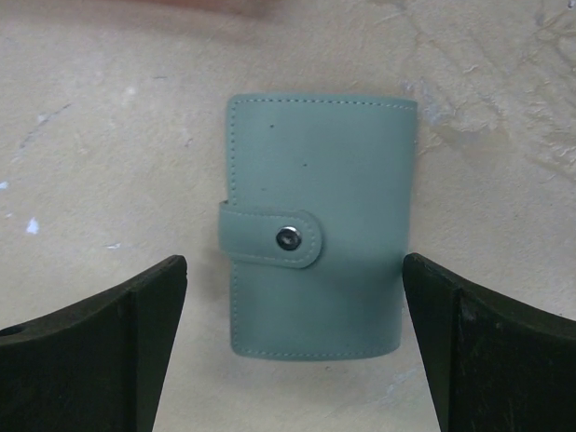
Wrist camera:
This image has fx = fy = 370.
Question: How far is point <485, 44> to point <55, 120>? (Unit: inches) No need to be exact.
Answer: 7 in

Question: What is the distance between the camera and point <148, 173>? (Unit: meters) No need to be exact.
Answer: 0.16 m

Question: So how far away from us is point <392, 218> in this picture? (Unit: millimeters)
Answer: 144 mm

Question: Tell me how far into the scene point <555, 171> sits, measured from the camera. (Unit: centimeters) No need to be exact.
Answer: 16 cm

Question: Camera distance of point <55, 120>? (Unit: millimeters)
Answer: 158 mm

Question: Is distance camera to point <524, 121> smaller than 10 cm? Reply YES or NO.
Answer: NO

